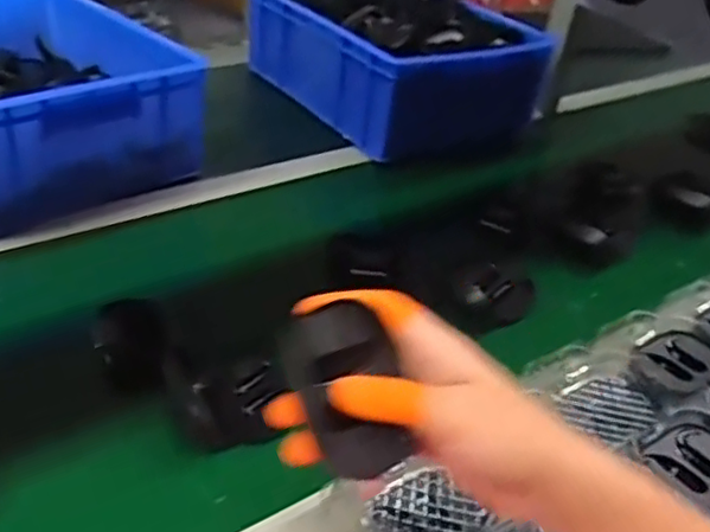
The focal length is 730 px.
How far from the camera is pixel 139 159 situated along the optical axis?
0.805 m

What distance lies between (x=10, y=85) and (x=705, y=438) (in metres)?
0.827

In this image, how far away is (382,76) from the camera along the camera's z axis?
922 millimetres

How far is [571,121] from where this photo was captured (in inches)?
46.97

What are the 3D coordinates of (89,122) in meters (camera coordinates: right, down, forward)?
(-0.276, -0.149, 0.741)

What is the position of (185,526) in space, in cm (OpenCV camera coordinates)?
(-11.4, 17.5, 48.7)

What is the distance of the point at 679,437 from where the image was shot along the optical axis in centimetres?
57.1

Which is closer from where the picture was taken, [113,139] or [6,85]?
[113,139]

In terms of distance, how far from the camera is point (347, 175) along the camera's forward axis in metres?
1.001

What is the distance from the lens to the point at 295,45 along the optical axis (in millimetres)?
1066

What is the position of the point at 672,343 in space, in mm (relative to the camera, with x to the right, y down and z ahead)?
(282, 68, 673)

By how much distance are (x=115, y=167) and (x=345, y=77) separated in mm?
343

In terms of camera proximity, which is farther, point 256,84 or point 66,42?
point 256,84

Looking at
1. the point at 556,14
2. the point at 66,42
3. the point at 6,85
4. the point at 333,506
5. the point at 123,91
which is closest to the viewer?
the point at 333,506

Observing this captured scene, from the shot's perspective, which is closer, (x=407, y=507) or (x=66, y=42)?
(x=407, y=507)

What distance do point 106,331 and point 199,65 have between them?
33.9 cm

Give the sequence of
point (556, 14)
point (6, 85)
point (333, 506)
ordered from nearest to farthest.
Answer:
point (333, 506), point (6, 85), point (556, 14)

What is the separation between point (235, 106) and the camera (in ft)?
3.847

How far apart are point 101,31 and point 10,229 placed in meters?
0.358

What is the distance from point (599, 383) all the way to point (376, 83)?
48.0cm

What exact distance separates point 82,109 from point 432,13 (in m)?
0.533

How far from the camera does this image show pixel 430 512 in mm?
494

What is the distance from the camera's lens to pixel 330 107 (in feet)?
3.370
